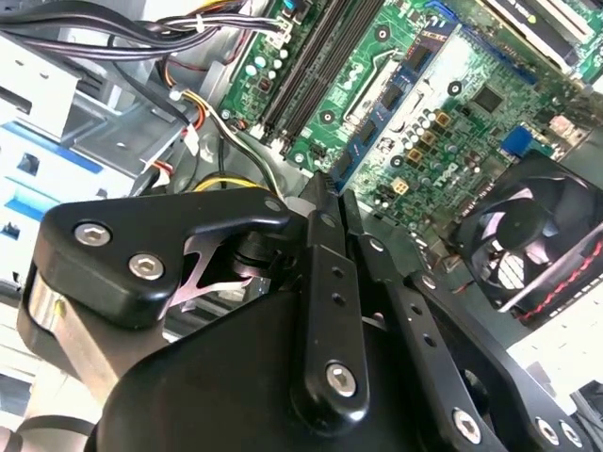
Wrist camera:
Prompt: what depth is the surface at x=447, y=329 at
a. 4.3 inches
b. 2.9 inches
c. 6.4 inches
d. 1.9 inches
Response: a.

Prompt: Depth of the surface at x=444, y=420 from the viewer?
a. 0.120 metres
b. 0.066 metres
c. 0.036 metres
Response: b.

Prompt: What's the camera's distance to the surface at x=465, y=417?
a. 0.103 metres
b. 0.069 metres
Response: b.

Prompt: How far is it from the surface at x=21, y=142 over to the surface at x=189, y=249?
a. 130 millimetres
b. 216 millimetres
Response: a.

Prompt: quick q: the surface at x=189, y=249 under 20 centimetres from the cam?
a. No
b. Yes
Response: b.

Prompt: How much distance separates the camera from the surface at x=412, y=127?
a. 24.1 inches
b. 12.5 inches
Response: b.

